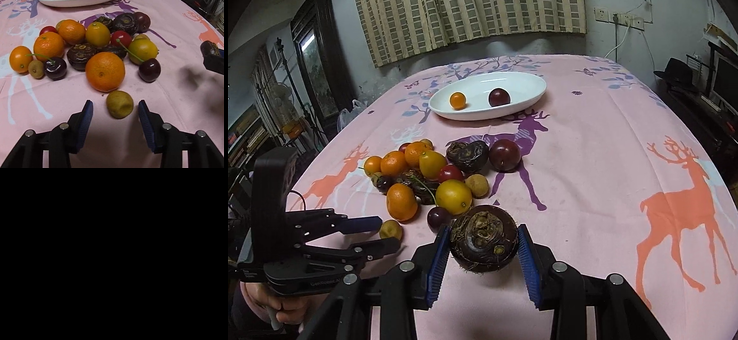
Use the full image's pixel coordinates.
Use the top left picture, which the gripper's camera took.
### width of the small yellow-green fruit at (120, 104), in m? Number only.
0.027

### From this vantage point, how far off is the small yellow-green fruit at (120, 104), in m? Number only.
0.112

